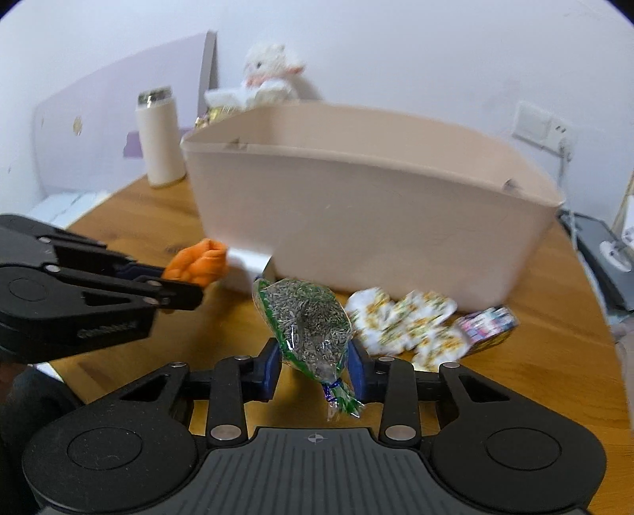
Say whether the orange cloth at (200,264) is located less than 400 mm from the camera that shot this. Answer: yes
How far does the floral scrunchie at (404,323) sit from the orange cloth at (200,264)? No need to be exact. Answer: 144 mm
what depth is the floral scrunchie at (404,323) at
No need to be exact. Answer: 199 mm
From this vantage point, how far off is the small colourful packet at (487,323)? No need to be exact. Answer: 192 mm
